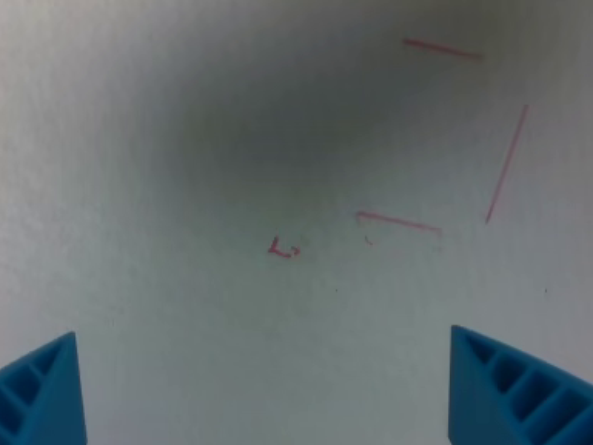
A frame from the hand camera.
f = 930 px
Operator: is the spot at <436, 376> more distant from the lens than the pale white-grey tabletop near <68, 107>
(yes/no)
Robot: Yes.
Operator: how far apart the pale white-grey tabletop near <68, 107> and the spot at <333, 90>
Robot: About 0.095 m.
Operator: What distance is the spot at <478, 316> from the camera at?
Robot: About 0.376 m.
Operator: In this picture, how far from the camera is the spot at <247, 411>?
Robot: About 0.390 m.
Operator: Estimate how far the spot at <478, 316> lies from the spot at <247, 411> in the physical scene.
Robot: About 0.104 m.
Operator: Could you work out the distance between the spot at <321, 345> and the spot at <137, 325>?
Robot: About 0.075 m.
